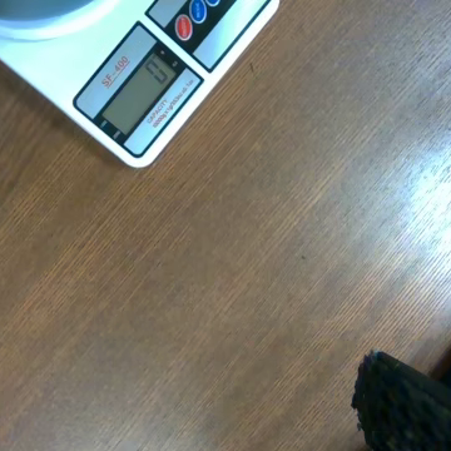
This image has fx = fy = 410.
In the pointing direction, the distance still to close between the jaws and the scale located at x=125, y=60 is 206mm.
In the wrist camera view, aligning the jaws with the scale located at x=125, y=60 takes a move of 31mm to the left and 53mm up.
